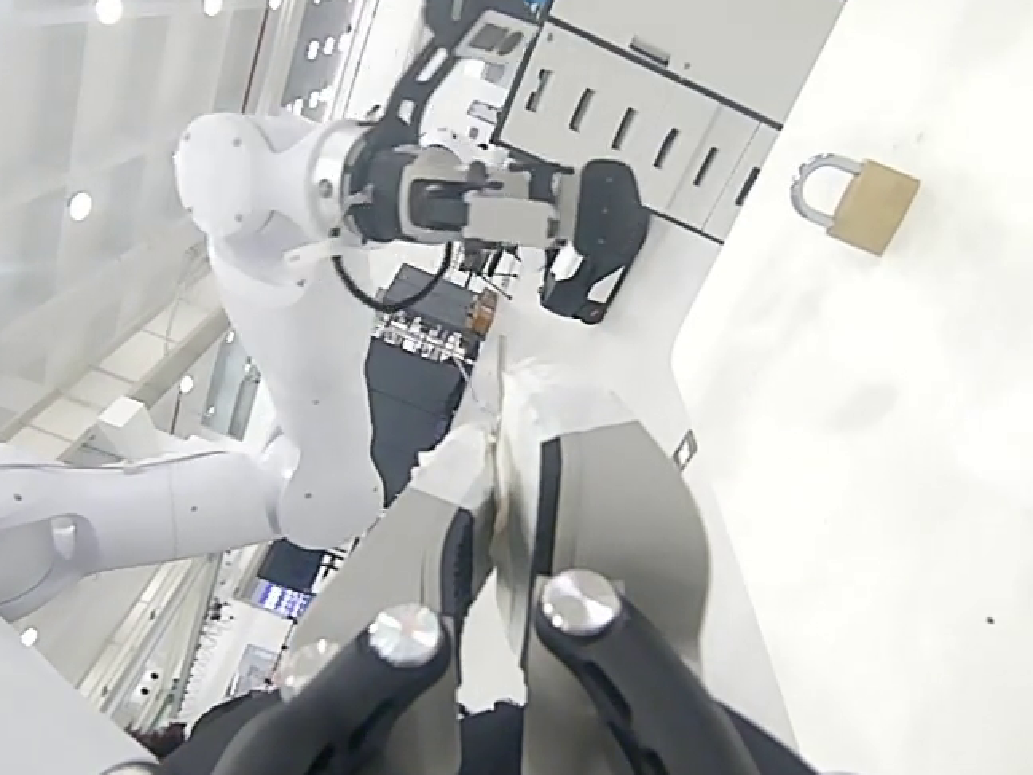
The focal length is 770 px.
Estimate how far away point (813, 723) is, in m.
0.346
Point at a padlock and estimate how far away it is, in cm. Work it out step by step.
Position in the image: (874, 203)
Opposite edges: (832, 235), (865, 161)
Size in the image = sqrt((865 - 832)^2 + (235 - 161)^2) = 81 px
Actual size: about 4.2 cm
Depth = focal length * actual size / size in the image = 770 * 4.2 / 81 = 39.9 cm
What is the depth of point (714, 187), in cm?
199.8
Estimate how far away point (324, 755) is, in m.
0.073
